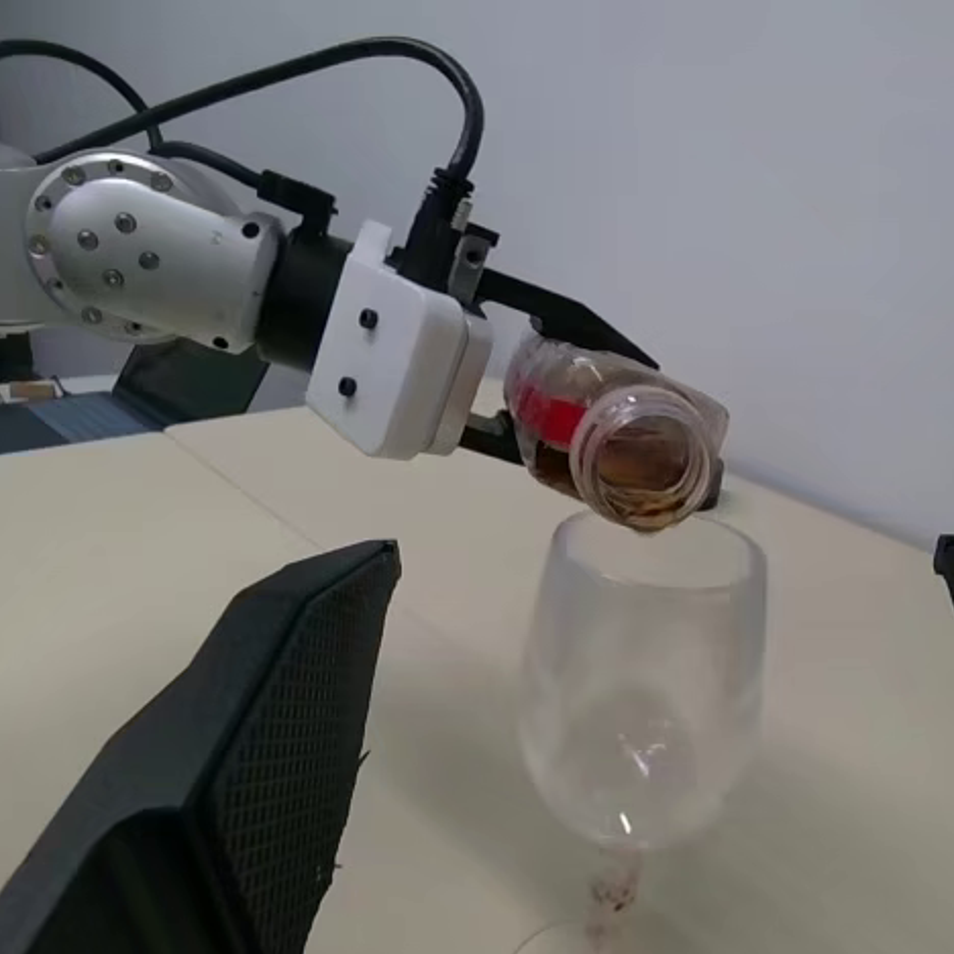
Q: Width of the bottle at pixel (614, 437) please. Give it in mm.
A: Around 41 millimetres
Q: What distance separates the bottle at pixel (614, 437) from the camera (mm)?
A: Around 213 millimetres
